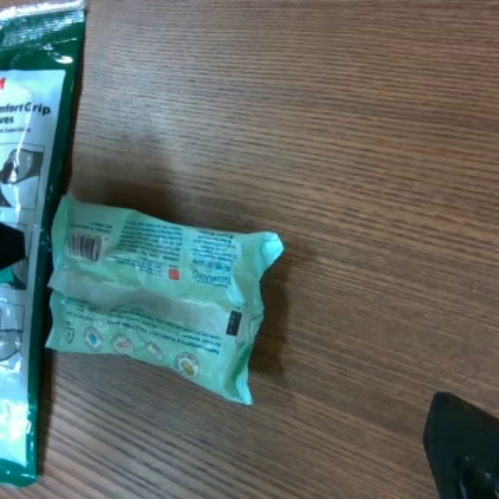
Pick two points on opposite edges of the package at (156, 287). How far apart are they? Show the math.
True size ≈ 6.6 cm
Opposite edges: (142, 359), (170, 224)
Apparent size = √((170 - 142)² + (359 - 224)²) = 138 px
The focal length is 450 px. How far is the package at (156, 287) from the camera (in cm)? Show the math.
Distance from the camera = focal length × true size / apparent size = 450 × 6.6 / 138 = 21.5 cm
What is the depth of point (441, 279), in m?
0.190
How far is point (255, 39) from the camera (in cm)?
22.8
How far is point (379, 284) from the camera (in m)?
0.200
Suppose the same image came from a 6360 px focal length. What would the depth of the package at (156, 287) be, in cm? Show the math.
Distance from the camera = focal length × true size / apparent size = 6360 × 6.6 / 138 = 304.2 cm
